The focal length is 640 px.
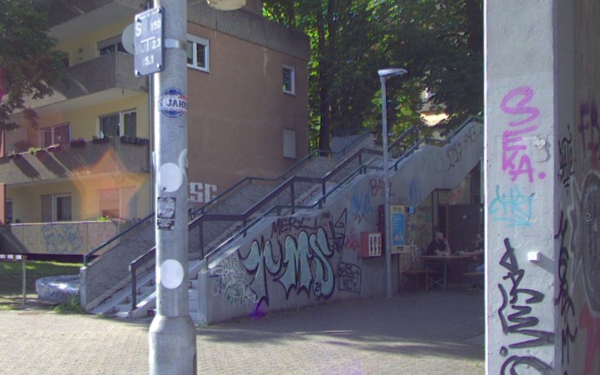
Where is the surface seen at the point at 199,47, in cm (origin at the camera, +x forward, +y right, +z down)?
(198, -31, -41)

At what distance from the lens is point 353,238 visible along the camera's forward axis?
13312 millimetres

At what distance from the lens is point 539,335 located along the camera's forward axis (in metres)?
5.06

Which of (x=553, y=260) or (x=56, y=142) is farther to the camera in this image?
(x=56, y=142)

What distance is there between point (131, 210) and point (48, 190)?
5.33 metres

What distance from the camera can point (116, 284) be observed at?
39.6 feet

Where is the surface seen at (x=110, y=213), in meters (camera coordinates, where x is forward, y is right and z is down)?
(24.14, -7.39, 0.95)

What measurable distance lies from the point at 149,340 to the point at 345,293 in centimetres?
564

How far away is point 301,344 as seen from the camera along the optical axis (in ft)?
26.5

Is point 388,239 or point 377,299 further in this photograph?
point 388,239

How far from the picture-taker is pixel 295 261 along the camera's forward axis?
38.2 ft

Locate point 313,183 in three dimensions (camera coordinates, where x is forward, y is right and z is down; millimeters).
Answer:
(17812, 295, -97)

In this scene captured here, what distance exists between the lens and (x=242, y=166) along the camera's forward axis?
1022 inches

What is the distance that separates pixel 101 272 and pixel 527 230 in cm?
864

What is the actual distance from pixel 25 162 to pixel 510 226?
74.0 ft

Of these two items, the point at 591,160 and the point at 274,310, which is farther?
the point at 274,310

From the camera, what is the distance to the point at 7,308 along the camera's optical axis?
38.3 feet

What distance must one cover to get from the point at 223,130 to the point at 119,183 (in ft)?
15.2

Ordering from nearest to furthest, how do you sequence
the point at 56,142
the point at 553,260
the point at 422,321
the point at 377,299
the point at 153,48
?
1. the point at 153,48
2. the point at 553,260
3. the point at 422,321
4. the point at 377,299
5. the point at 56,142

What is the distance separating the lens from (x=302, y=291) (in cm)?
1171

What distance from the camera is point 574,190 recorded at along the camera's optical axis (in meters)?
5.23

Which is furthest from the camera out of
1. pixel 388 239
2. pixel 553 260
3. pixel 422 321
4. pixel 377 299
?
pixel 388 239

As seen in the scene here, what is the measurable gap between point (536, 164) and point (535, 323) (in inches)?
43.9
